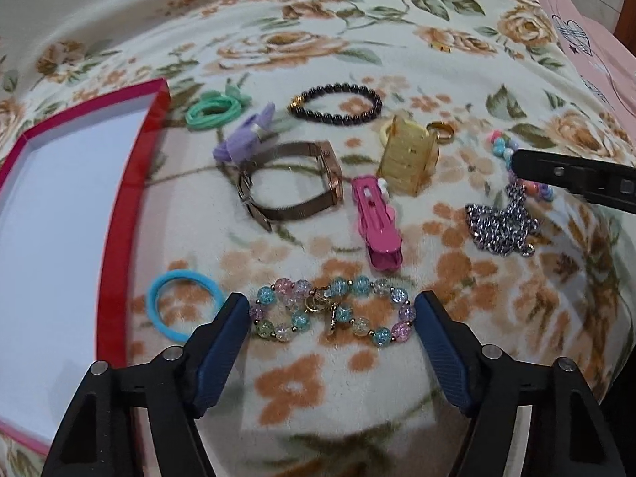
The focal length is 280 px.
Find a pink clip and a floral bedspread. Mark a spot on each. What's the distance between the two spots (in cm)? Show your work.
Pink clip: at (376, 228), depth ≈ 13.2 cm
Floral bedspread: at (417, 5), depth ≈ 42.9 cm
Gap across the image ≈ 47.2 cm
Depth gap = 42.9 − 13.2 = 29.7 cm
Distance = √(gap across the image² + depth gap²) = √(47.2² + 29.7²) = 55.8 cm
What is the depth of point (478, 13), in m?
0.42
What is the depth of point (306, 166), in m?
0.17
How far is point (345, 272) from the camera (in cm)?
12.6
